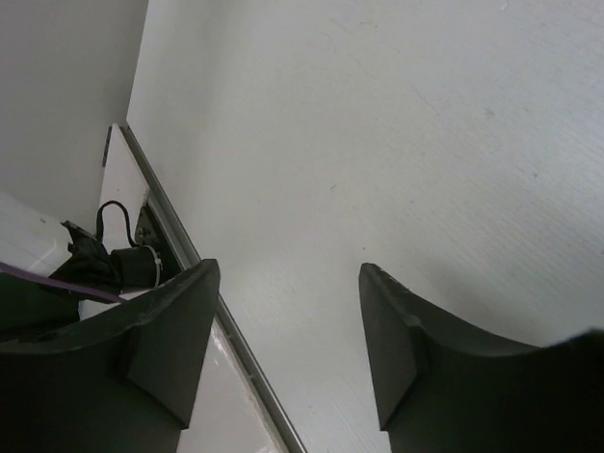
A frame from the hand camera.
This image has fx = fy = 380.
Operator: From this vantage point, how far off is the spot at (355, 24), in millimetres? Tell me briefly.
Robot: Measured from the camera, the spot at (355, 24) is 264 mm away.
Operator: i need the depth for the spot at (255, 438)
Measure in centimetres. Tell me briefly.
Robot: In camera coordinates, the spot at (255, 438) has a depth of 39.0 cm.
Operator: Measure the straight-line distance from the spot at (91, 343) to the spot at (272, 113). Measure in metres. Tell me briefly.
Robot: Between the spot at (91, 343) and the spot at (272, 113), the distance is 0.297 m.
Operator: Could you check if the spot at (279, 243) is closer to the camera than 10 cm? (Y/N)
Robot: N.
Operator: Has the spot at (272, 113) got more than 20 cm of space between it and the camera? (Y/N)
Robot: Y.
